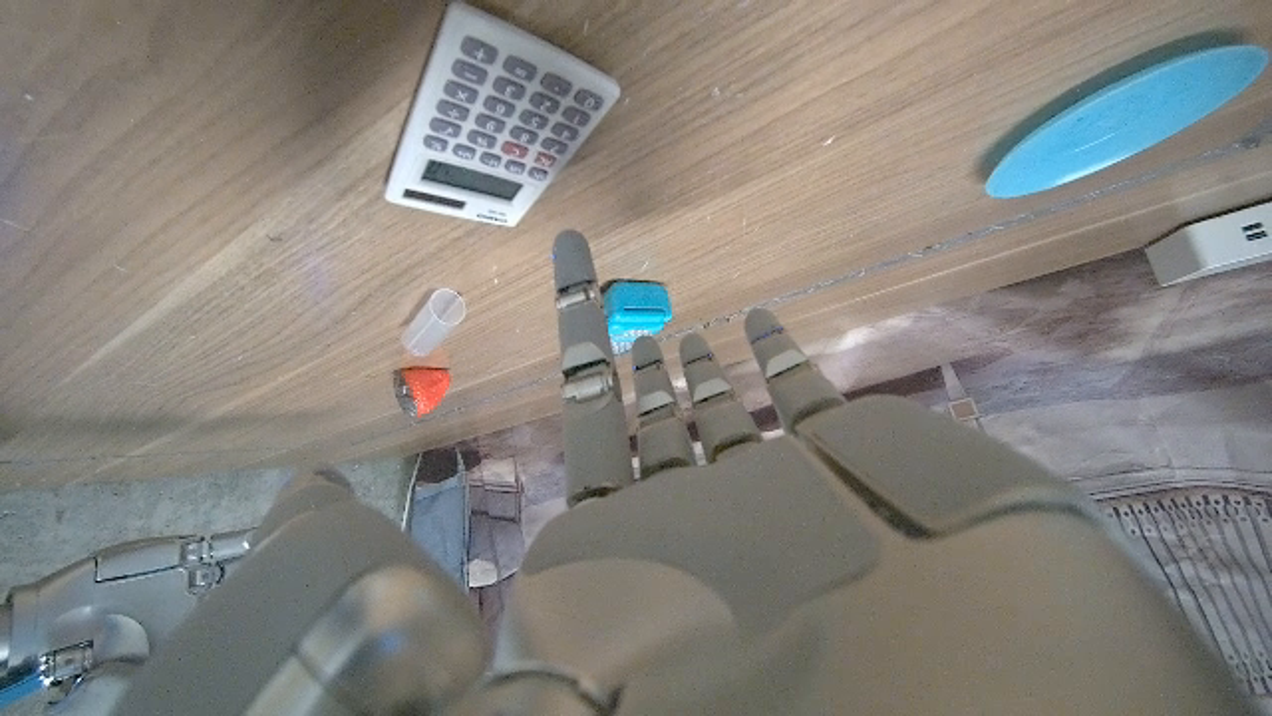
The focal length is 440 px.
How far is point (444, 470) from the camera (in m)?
1.03
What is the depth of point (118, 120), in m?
0.13
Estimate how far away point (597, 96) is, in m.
0.15
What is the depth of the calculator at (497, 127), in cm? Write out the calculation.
True size ~ 5.4 cm
Edges: (416, 98), (571, 155)
Size in pixels = sqrt((571 - 416)**2 + (155 - 98)**2) = 165 px
Distance from the camera = focal length * true size / size in pixels = 440 * 5.4 / 165 = 14.4 cm
